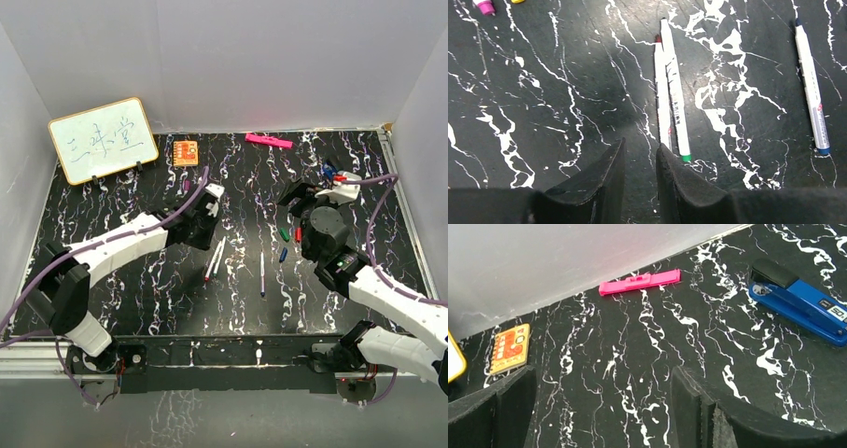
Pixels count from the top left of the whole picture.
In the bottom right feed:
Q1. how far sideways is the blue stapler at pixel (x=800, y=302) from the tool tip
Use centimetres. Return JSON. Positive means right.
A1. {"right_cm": 23.9}

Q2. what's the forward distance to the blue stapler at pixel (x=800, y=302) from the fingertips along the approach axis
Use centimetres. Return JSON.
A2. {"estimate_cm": 18.9}

